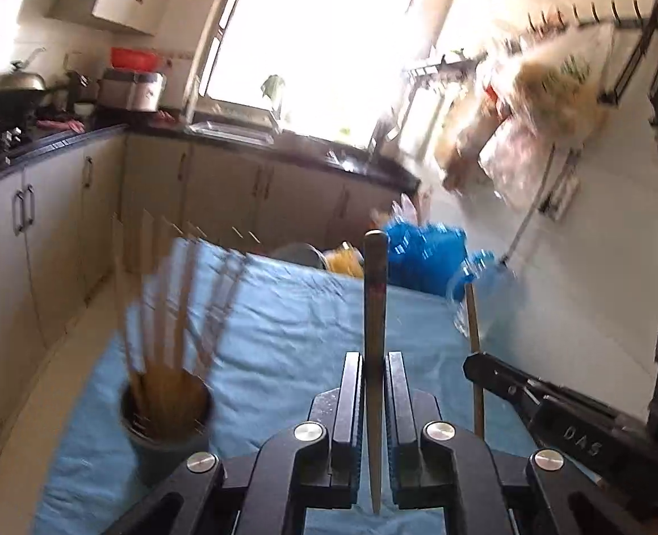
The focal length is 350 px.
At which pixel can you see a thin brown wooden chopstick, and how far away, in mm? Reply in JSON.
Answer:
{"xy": [375, 347], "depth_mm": 116}

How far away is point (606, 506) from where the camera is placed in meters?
0.039

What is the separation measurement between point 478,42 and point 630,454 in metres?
1.317

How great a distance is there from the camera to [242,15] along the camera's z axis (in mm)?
1701

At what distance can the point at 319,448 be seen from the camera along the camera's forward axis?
0.075m

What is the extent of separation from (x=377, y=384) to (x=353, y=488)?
5.2 centimetres

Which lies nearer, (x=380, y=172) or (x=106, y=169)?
(x=106, y=169)

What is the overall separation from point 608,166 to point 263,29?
201.0 centimetres

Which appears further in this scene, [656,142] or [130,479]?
[656,142]

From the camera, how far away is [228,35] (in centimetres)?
174.8

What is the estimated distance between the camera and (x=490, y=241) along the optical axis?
0.981 m

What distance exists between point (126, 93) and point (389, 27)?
1.576m

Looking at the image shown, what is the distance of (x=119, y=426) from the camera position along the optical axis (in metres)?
0.289

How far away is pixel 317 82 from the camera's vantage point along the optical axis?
192.7 cm

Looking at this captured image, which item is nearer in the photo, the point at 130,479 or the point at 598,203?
the point at 130,479

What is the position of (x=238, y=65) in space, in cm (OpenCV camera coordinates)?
(-59.8, -123.6, 185.2)

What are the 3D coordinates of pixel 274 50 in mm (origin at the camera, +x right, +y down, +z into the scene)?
(-375, -1322, 1828)

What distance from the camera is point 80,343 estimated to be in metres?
1.159
